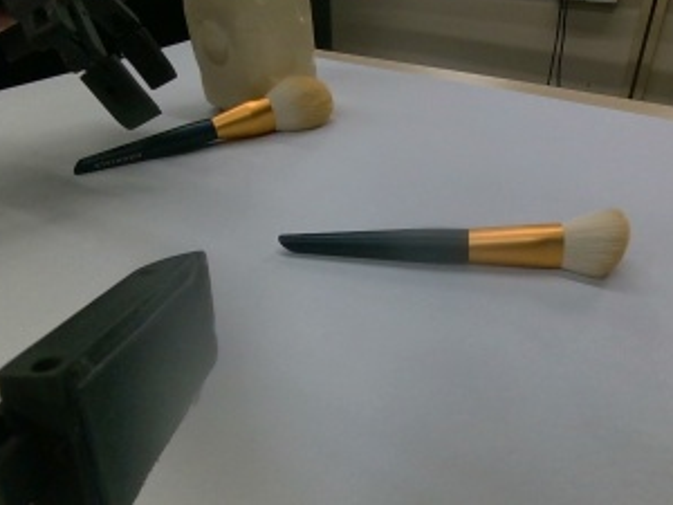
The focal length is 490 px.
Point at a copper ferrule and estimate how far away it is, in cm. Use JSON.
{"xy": [243, 122], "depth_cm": 37.2}
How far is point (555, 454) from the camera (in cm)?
16.3
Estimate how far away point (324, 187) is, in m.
0.32
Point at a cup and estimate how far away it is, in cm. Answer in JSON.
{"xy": [250, 21], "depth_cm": 36.2}
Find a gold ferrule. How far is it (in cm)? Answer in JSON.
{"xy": [526, 245], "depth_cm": 23.8}
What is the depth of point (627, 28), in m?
1.33
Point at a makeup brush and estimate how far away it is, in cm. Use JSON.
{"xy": [294, 108], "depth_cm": 38.2}
